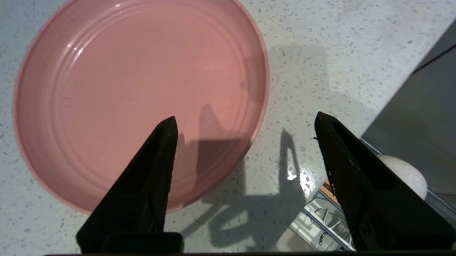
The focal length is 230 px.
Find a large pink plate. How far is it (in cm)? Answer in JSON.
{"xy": [135, 61], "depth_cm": 20.1}
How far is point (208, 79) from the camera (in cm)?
19.2
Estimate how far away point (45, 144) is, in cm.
18.2
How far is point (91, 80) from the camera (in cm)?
20.1
